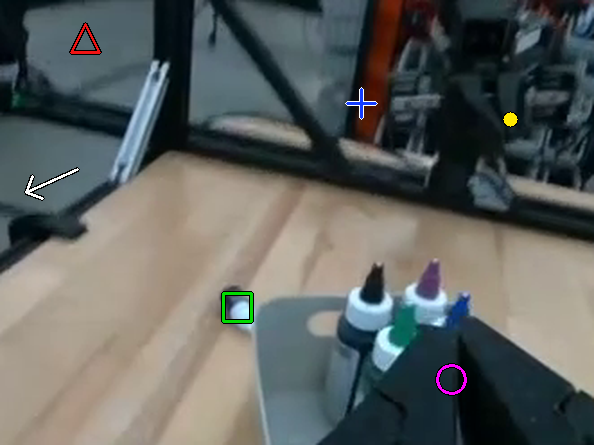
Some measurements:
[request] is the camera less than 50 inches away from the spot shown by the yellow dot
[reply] Yes
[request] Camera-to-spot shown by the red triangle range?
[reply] 123.5 inches
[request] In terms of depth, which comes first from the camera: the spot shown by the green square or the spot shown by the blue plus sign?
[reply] The spot shown by the green square
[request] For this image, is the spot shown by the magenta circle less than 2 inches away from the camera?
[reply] No
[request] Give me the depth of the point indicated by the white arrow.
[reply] 83.7 inches
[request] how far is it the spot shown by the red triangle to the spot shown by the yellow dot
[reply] 118.2 inches
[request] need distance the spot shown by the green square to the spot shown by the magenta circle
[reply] 15.8 inches
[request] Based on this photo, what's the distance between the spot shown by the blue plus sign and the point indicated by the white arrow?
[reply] 47.9 inches
